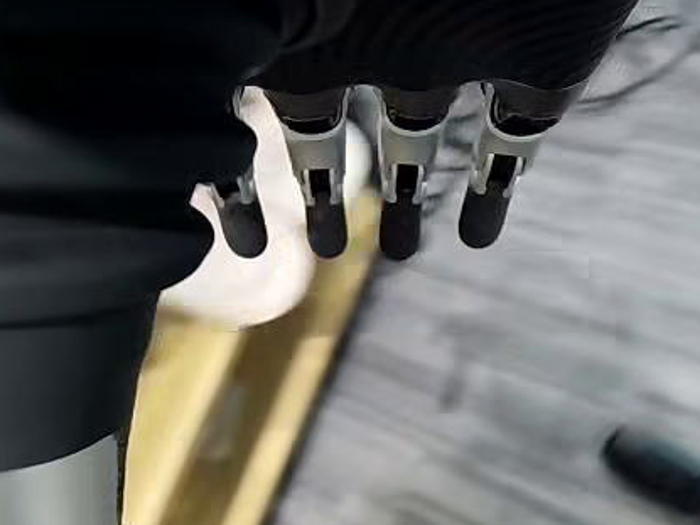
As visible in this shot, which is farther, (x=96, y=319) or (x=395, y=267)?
(x=395, y=267)

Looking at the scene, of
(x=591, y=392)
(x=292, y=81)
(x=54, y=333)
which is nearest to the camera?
(x=54, y=333)

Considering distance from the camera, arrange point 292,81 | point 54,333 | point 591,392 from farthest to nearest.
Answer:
point 591,392 > point 292,81 > point 54,333

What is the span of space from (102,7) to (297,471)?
74.4 cm

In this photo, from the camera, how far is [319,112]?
12.6 cm

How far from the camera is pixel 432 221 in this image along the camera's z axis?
2.485 feet

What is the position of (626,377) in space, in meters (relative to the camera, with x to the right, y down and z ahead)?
(0.330, 0.136, 0.610)

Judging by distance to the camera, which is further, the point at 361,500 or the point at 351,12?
the point at 361,500

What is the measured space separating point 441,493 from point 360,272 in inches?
11.84

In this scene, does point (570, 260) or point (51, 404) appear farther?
point (570, 260)

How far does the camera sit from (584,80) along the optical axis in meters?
0.10

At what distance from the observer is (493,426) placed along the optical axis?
25.30 inches

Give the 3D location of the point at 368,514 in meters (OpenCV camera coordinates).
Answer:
(0.024, 0.331, 0.668)

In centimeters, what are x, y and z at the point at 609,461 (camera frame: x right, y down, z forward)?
(30.0, 22.9, 58.1)

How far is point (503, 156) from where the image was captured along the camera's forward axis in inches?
5.69

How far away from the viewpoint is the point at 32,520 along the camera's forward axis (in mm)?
70

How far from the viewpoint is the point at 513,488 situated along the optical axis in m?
0.61

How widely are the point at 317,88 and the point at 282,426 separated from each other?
2.003ft

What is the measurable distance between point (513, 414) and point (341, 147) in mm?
576

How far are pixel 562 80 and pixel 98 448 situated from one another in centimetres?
9.1

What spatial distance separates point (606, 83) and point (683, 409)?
428 mm

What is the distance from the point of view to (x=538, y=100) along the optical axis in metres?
0.10

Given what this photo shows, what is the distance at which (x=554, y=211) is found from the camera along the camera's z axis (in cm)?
69.9
